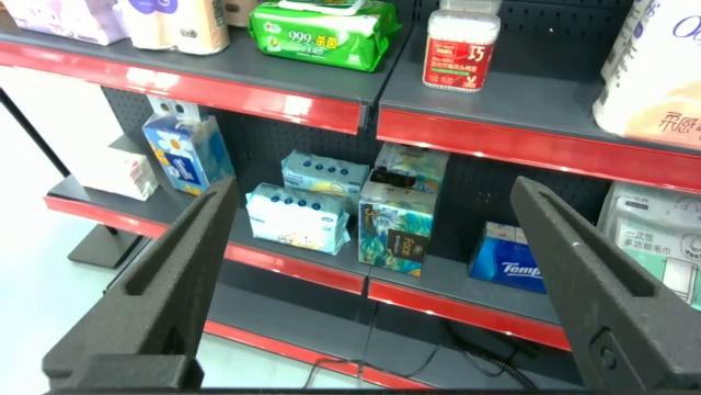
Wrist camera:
Input: distance from camera to pixel (501, 146)? Give it in mm. Return JSON.
Output: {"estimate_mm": 417}
Input: What margin of depth does pixel (80, 155) have over pixel (450, 273)? Give it in mm. Return JSON.
Output: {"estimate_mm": 115}
Input: Pixel (501, 146) from pixel (496, 257), distance? Give it in mm. Return JSON.
Output: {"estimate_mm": 294}
Input: Is pixel (496, 257) more than 960 mm from where the picture was taken? Return JSON.
Output: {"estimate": false}
Input: Tell me how far into the scene pixel (289, 357) sits, measured from the camera. Give it in mm. Return JSON.
Output: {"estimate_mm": 957}
Input: Tell me how far into the scene pixel (102, 159) sits, measured from the camera. Give it in mm. Return JSON.
Output: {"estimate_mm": 811}
Input: What is the depth value of pixel (372, 303)? Give it in mm. Return JSON.
Output: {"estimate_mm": 1024}
Input: What's the as-the-crow-flies distance from pixel (102, 159) to pixel (450, 273)? Give it in mm. Return JSON.
Output: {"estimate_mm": 804}
